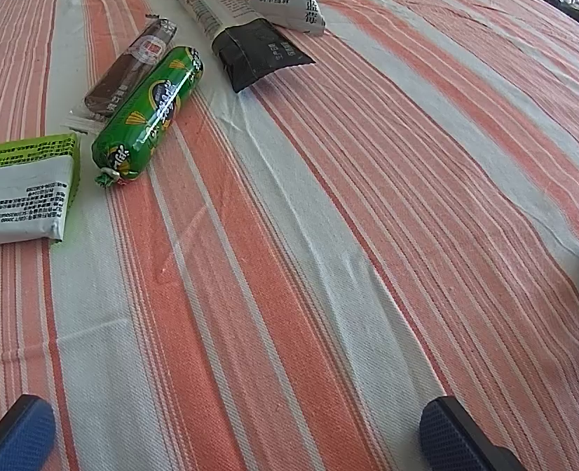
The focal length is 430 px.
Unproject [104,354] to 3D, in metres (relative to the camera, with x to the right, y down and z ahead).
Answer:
(-0.054, 0.035, 0.116)

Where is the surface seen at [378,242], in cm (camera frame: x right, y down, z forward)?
(3.3, 0.2, 15.6)

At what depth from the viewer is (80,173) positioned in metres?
0.17

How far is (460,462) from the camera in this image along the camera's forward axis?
8.4cm

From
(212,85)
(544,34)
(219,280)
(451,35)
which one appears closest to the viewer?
(219,280)

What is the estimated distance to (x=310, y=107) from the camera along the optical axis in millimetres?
212

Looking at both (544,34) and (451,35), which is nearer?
(451,35)

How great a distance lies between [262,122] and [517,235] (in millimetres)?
126

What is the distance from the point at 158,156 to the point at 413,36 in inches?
9.19

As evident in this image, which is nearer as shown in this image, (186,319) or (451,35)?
(186,319)

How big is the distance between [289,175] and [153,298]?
0.08m

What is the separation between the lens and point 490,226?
0.553 feet

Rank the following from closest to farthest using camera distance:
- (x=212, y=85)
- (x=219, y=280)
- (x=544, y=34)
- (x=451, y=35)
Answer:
1. (x=219, y=280)
2. (x=212, y=85)
3. (x=451, y=35)
4. (x=544, y=34)

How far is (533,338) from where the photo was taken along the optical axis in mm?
135

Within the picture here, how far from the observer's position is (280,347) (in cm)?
12.5

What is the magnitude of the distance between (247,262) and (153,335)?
0.04 m

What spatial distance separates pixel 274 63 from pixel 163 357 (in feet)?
0.52

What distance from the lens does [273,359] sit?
0.12 m

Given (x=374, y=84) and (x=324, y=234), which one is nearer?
(x=324, y=234)

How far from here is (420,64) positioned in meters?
0.27

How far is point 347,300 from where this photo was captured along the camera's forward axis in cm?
13.8

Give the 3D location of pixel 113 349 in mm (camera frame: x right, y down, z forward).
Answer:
(-52, 33, 118)

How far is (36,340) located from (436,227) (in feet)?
0.49
